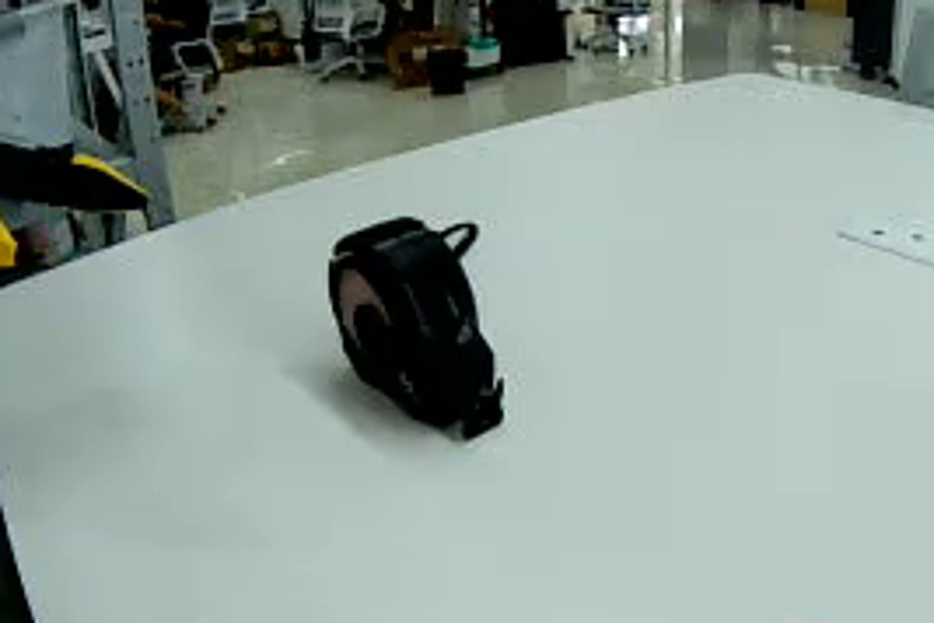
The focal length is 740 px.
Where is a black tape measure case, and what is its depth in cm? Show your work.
Position in the image: (400, 288)
Endpoints: (397, 218), (428, 422)
Size in the image = √((428 - 397)² + (422 - 218)²) = 206 px
Physical size ≈ 9.9 cm
Depth = focal length × physical size / size in the image = 740 × 9.9 / 206 = 35.6 cm
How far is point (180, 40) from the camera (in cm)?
404.8
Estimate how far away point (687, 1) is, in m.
5.542
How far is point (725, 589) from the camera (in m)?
0.247
